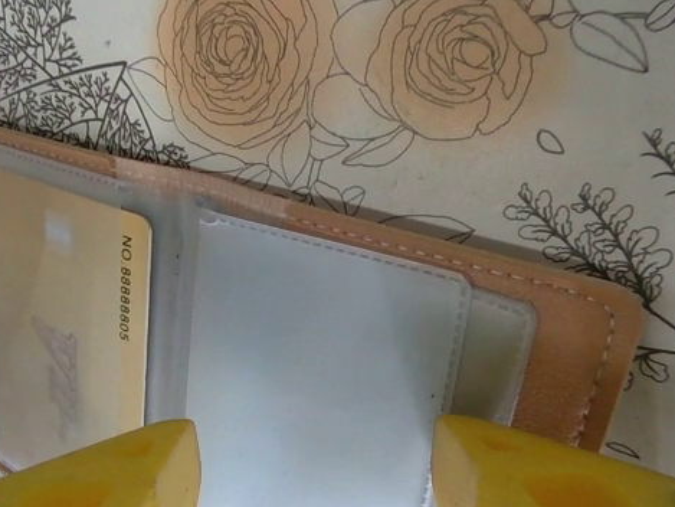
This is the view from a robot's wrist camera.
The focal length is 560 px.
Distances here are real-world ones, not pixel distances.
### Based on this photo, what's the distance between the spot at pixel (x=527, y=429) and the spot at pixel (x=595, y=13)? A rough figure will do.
Close to 7 cm.

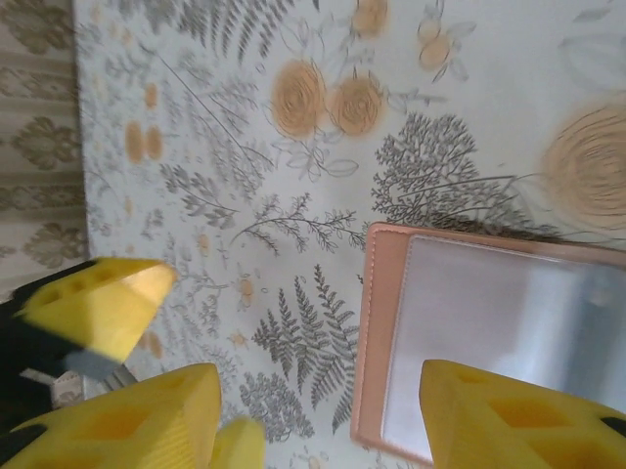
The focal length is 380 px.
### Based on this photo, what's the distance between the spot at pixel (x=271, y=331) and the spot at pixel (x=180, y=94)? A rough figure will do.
Close to 19 cm.

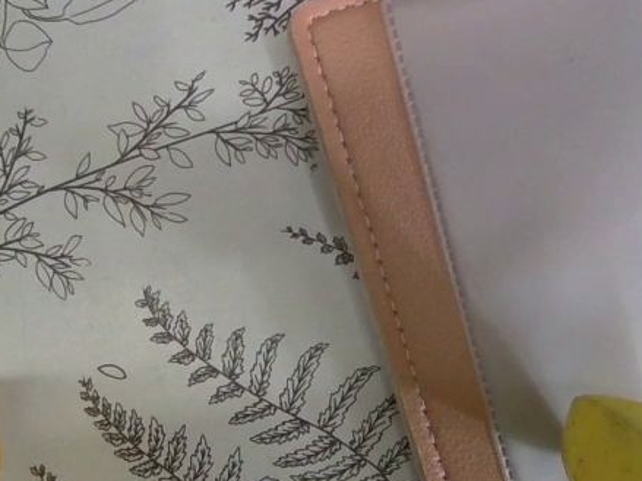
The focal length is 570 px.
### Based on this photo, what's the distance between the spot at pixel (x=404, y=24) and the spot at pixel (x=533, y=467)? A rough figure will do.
Close to 8 cm.

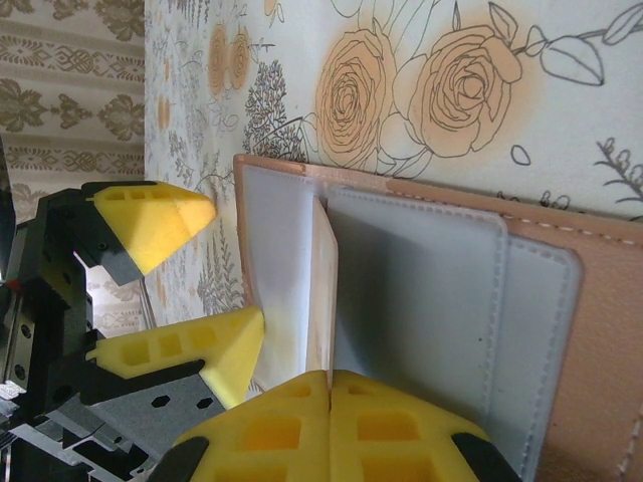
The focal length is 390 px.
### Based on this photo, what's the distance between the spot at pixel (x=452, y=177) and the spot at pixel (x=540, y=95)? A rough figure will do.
Close to 2 cm.

